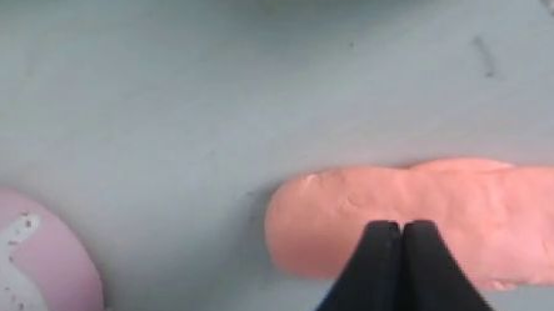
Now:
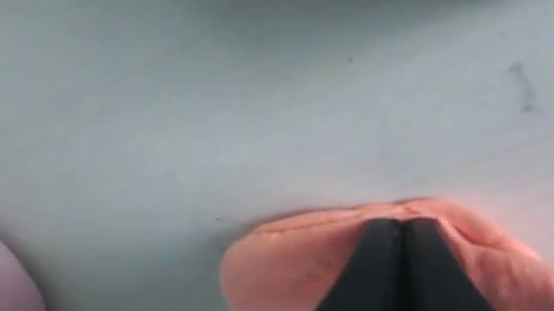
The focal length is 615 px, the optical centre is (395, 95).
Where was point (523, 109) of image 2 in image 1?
[487, 74]
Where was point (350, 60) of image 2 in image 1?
[360, 46]
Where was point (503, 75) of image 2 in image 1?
[469, 47]
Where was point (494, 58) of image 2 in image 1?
[461, 34]
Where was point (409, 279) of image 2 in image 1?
on the gripper
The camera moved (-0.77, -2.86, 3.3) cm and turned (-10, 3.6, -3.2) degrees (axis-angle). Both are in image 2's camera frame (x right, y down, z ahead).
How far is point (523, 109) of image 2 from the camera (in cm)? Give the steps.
Same point in image 1: (487, 74)
Lens distortion: small
Without the rotation = (487, 74) rotated by (10, -3.6, 3.2) degrees = (453, -30)
Disparity in y = -30 - 109 = -139 px
Pixels from centre = -30 - 95 = -125 px
Depth = (focal length * move down - pixels from centre * move ahead) / disparity = (615 * (-2.86) - (-125) * 3.3) / (-139) = (-1758.9 - (-412.5)) / (-139) = -1346.4 / (-139) = 9.7 cm
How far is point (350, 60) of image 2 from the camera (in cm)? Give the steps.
Same point in image 1: (360, 46)
Lens distortion: small
Without the rotation = (360, 46) rotated by (10, -3.6, 3.2) degrees = (325, -68)
Disparity in y = -68 - 60 = -128 px
Pixels from centre = -68 - 95 = -163 px
Depth = (focal length * move down - pixels from centre * move ahead) / disparity = (615 * (-2.86) - (-163) * 3.3) / (-128) = (-1758.9 - (-537.9)) / (-128) = -1221 / (-128) = 9.5 cm
